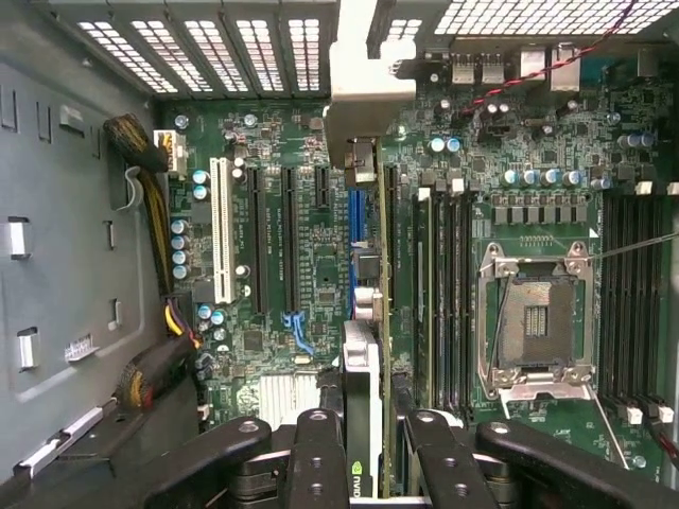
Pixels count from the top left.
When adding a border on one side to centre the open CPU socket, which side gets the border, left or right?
right
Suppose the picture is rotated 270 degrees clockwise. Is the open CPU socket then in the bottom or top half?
top
